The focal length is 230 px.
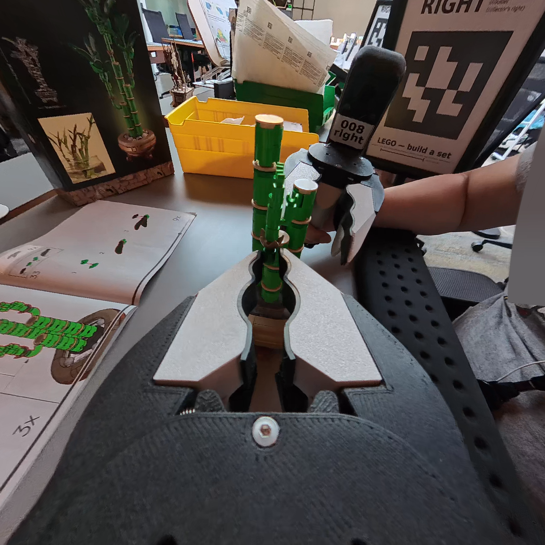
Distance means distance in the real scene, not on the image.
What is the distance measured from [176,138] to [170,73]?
4843 millimetres

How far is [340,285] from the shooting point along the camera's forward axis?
0.30 meters

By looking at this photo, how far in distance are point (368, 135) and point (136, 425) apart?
28.7 centimetres

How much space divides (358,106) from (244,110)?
0.45 m

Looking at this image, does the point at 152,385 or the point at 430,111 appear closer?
the point at 152,385

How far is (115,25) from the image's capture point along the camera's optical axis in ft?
1.01

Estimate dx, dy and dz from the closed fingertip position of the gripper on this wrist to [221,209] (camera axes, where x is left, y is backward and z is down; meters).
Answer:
(0.089, -0.251, -0.096)

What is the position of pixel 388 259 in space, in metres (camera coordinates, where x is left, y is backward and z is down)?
(-0.162, -0.319, -0.018)

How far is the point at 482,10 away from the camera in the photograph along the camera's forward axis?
0.36 metres

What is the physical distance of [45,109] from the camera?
0.29m

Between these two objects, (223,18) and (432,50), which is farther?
(223,18)

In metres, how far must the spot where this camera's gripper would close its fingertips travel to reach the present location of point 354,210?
0.09

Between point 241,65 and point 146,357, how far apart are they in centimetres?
84.9

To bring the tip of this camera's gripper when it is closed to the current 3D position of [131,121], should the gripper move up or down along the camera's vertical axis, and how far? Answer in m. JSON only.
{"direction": "up", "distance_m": 0.231}

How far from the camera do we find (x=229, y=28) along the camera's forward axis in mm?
1075

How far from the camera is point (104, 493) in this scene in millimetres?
42

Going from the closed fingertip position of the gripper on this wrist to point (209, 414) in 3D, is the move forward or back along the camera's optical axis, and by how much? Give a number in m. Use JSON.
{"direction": "back", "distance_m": 0.100}

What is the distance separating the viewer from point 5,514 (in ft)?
0.46

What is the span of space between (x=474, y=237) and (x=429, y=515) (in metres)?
2.41

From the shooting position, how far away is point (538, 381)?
0.706ft

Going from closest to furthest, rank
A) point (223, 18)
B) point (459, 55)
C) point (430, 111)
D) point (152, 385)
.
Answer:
point (152, 385) → point (459, 55) → point (430, 111) → point (223, 18)

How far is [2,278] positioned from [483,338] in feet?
1.88

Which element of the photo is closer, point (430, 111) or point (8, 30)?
point (8, 30)

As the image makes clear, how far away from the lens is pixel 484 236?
1.76 metres

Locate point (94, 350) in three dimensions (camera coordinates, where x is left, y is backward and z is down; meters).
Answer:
(0.162, -0.208, 0.071)

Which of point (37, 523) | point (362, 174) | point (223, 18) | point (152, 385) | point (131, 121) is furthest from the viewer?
point (223, 18)

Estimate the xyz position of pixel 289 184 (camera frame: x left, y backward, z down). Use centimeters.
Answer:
(-1.5, -19.9, -7.6)
